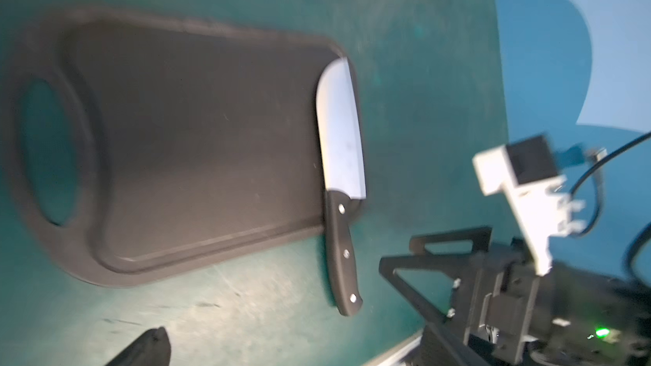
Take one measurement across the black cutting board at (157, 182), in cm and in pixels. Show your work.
Physical span ≈ 20.8 cm
Edge pixels: (145, 281), (178, 18)
Span in pixels = √((178 − 145)² + (281 − 18)²) = 265 px
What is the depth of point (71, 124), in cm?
19.1
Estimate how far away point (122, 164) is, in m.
0.205
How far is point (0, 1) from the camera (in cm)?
17.4
